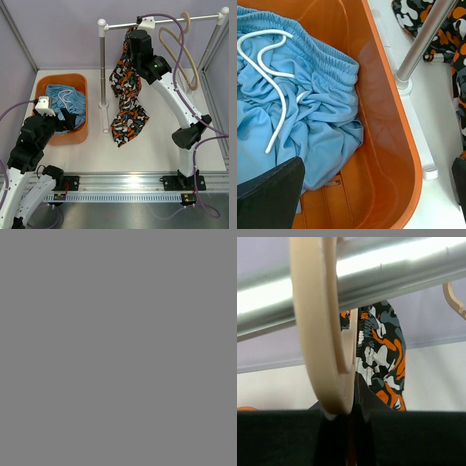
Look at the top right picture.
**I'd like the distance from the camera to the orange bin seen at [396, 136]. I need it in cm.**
29.8 cm

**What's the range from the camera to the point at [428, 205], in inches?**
15.8 in

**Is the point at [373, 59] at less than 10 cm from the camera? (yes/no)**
no

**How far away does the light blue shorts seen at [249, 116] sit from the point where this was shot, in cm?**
37.6 cm

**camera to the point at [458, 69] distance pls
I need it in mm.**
486 mm

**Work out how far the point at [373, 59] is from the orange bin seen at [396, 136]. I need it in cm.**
10.9 cm

